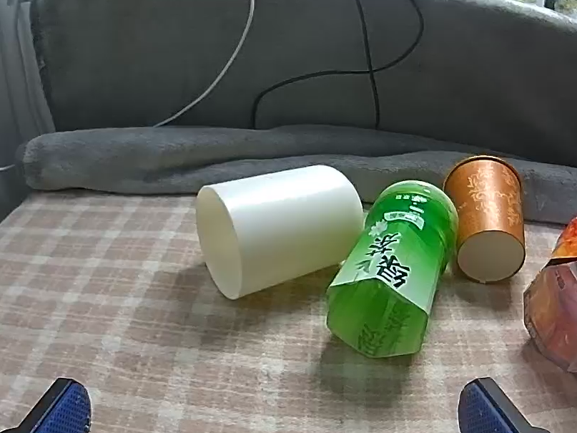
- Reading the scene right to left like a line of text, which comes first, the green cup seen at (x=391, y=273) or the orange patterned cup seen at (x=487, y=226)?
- the orange patterned cup
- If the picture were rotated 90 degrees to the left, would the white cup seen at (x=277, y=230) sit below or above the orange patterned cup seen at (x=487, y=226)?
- below
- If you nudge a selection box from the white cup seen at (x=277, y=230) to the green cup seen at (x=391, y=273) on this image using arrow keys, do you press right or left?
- right
